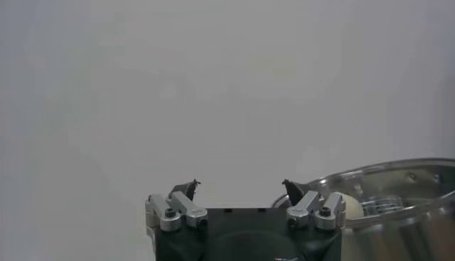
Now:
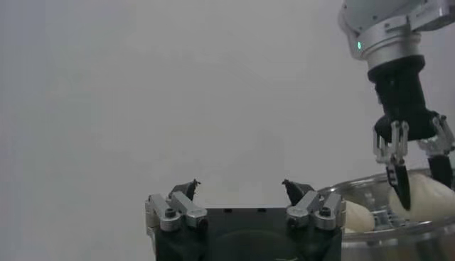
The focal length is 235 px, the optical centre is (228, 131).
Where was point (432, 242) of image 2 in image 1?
[415, 227]
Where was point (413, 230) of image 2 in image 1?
[397, 216]
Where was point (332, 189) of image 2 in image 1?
[323, 181]
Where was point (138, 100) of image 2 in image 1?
[128, 93]
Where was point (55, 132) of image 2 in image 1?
[44, 126]
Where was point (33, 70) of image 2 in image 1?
[20, 62]
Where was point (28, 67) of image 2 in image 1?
[14, 59]
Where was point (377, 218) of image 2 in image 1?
[365, 208]
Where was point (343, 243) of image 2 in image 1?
hidden
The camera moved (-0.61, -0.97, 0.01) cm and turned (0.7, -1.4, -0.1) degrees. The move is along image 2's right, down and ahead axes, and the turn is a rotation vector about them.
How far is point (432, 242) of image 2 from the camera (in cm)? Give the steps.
Match in image 1: (415, 227)
Lens distortion: small
Without the rotation = (415, 227) rotated by (-0.7, 1.4, 0.1) degrees = (425, 233)
Parallax in y = 233 - 242 = -9 px, too small to triangulate
Depth ≈ 24.3 cm
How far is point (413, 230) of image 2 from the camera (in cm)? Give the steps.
Match in image 1: (397, 216)
Lens distortion: small
Without the rotation = (397, 216) rotated by (-0.7, 1.4, 0.1) degrees = (407, 221)
Parallax in y = 221 - 230 = -9 px, too small to triangulate
Depth ≈ 24.5 cm
